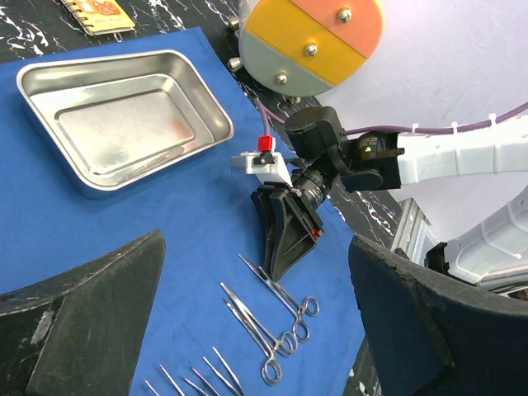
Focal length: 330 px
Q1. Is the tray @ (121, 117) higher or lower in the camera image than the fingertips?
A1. The tray @ (121, 117) is higher in the camera image.

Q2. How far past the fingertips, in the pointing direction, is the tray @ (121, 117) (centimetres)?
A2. About 27.6 centimetres, forward only.

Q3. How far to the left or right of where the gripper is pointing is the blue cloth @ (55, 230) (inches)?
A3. Roughly 8.0 inches left for the blue cloth @ (55, 230).

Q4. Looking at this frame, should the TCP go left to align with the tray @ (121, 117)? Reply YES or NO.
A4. YES

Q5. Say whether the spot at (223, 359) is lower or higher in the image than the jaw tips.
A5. In the image, the spot at (223, 359) appears lower than the jaw tips.

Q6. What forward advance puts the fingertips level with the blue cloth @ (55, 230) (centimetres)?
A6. 10.3 centimetres.

